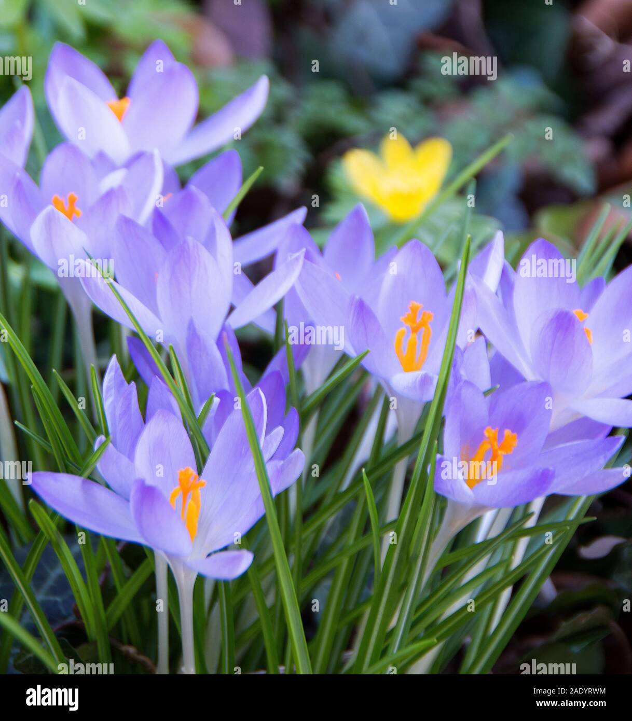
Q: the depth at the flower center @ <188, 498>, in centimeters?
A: 31.1 cm
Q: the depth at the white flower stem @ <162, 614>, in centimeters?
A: 32.4 cm
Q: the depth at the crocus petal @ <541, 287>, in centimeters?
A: 32.0 cm
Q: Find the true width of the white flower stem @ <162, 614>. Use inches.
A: 0.1 in
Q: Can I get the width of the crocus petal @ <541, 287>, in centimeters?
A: 1.7 cm
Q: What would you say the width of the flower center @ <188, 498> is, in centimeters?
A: 0.8 cm
